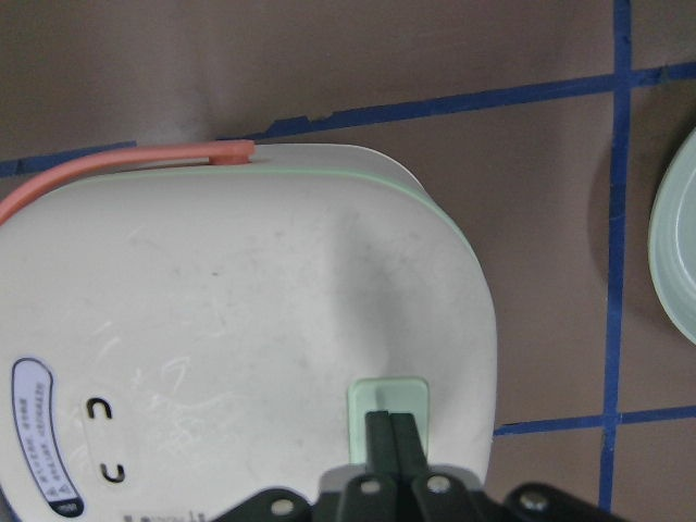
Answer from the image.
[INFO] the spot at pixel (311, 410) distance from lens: 16 centimetres.
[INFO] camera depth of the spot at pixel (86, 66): 30 centimetres.
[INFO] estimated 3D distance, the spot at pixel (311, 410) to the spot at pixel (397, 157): 19 centimetres.
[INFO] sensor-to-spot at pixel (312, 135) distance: 31 centimetres.
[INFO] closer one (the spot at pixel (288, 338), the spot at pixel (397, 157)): The spot at pixel (288, 338).
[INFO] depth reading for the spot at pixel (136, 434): 16 centimetres.
